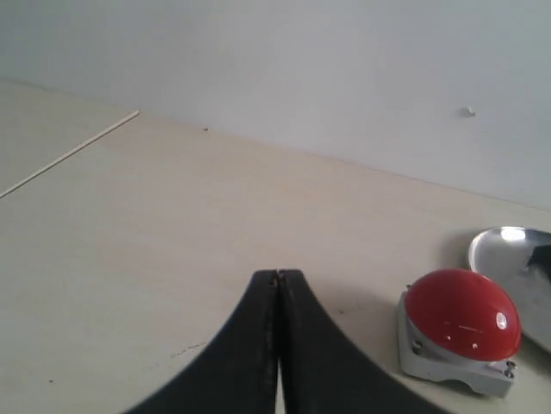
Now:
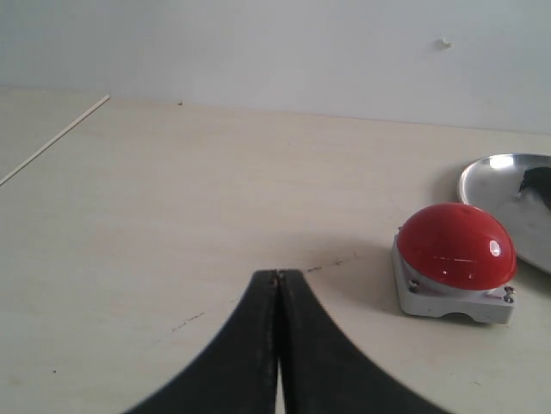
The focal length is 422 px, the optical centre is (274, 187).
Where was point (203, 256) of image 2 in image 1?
[210, 284]
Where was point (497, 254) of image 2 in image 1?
[503, 327]
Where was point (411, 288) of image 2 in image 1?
[414, 349]
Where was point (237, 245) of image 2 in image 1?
[244, 278]
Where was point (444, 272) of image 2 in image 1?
[448, 338]
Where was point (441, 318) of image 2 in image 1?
[440, 383]
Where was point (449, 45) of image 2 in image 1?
[474, 114]
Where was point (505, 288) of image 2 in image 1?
[507, 363]
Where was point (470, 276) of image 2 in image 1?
[474, 345]
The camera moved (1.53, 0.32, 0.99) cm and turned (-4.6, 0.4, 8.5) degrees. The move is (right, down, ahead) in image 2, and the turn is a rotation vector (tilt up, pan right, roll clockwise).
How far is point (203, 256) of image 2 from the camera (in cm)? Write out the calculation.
In image 1: (210, 284)
Lens distortion: small
Without the rotation = (210, 284) rotated by (4.6, -0.4, -8.5) degrees = (220, 258)
Shift in x = 220 - 203 = 17 px
Pixels from centre = 220 - 274 = -54 px
Depth = (focal length × move right - pixels from centre × move ahead) / shift = (422 × 1.53 - (-54) × 0.99) / 17 = (645.66 - (-53.46)) / 17 = 699.12 / 17 = 41.1 cm
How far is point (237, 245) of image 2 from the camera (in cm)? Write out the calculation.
In image 1: (244, 278)
Lens distortion: small
Without the rotation = (244, 278) rotated by (4.6, -0.4, -8.5) degrees = (253, 247)
Shift in x = 253 - 237 = 16 px
Pixels from centre = 253 - 274 = -21 px
Depth = (focal length × move right - pixels from centre × move ahead) / shift = (422 × 1.53 - (-21) × 0.99) / 16 = (645.66 - (-20.79)) / 16 = 666.45 / 16 = 41.7 cm
